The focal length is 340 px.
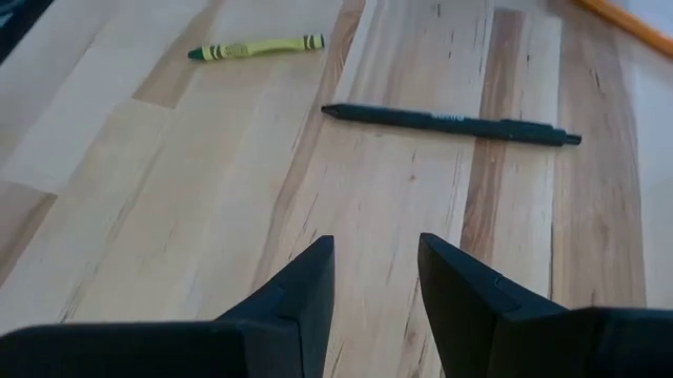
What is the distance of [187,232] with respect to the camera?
0.594 feet

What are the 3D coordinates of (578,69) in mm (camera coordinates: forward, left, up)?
(212, -149, 77)

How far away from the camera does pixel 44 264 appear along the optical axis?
0.18 metres

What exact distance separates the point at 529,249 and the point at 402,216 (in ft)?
0.21

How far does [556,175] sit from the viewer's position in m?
0.18

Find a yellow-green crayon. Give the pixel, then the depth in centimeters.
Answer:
[258, 47], 22.0 centimeters

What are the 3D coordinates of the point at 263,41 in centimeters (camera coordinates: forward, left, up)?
(22.2, 5.1, 9.9)

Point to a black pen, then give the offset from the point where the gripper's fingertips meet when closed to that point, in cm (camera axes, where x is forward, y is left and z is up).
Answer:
[452,122], offset (8.3, -5.2, 5.8)

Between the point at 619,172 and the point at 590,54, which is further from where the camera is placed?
the point at 590,54

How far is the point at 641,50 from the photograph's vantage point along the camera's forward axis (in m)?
0.21

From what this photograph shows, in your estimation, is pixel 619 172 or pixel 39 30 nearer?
pixel 619 172

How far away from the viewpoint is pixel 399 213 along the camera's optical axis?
0.591 feet

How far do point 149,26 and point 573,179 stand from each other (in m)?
0.29

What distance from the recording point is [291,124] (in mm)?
204

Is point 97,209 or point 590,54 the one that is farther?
point 590,54

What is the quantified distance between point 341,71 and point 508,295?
0.18 m

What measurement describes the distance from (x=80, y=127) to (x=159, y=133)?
52 millimetres

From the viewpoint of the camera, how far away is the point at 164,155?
199mm

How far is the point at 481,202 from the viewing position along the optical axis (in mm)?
181
